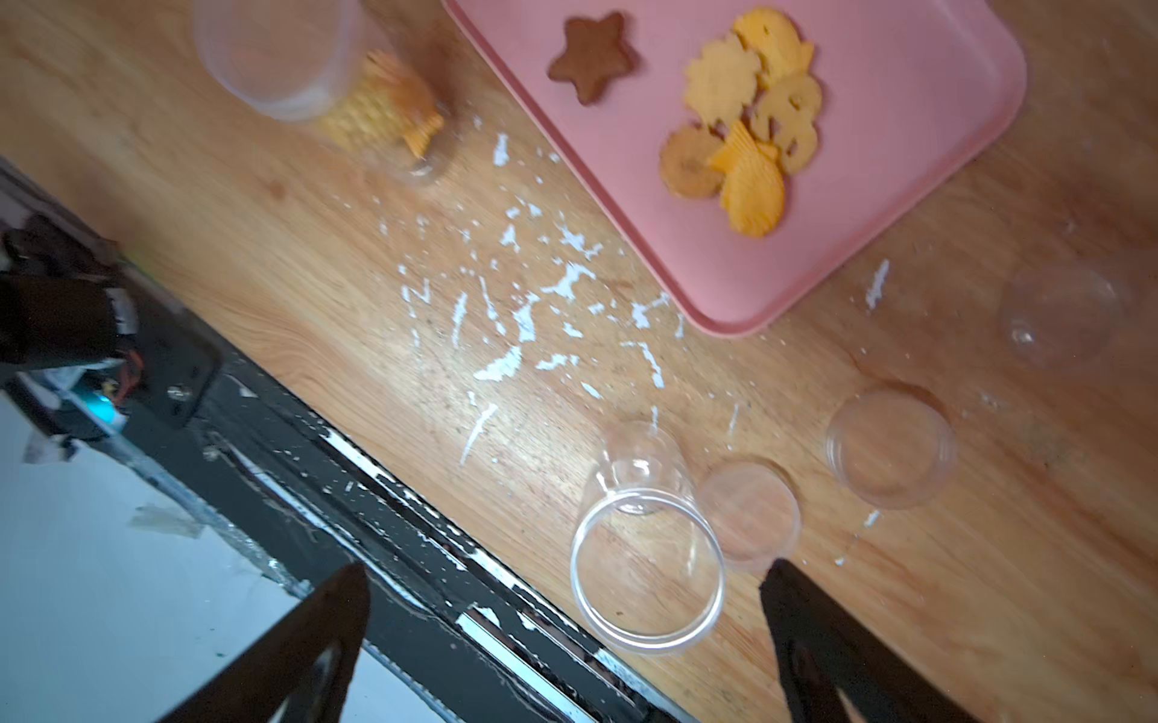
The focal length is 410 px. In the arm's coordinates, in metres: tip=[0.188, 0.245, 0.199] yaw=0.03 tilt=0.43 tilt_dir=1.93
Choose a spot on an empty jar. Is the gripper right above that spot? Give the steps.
Empty jar: at (646, 544)
Where the gripper would land: (609, 414)
Gap right in the image ≈ 0.027 m
Gap up in the image ≈ -0.085 m
Image right, in the arm's axes = (cos(yaw), sin(yaw)) = (cos(0.03), sin(0.03)) = (1.000, 0.030)
Image up, in the arm's axes = (-sin(yaw), cos(yaw)) = (-0.030, 1.000)
Move = gap right × image right + gap up × image up = 0.027 × (1.000, 0.030) + (-0.085) × (-0.030, 1.000) = (0.030, -0.084) m
Target = tip + move = (0.188, 0.245) + (0.030, -0.084) = (0.218, 0.161) m
Distance to move = √(0.030² + (-0.084)²) = 0.089 m
Lined up (within 0.02 m)? 0.089 ≥ 0.02, so no
